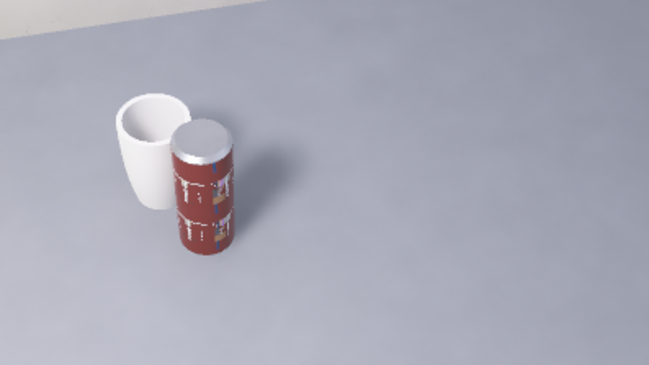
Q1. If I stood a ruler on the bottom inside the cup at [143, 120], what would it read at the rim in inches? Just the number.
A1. 3.6

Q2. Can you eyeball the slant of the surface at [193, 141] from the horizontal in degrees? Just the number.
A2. 0

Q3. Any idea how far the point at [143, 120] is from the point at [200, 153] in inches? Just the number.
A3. 5.2

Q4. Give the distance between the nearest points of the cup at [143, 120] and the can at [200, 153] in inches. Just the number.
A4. 0.6

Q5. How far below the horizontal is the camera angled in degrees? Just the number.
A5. 48

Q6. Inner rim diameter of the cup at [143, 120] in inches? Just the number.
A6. 2.3

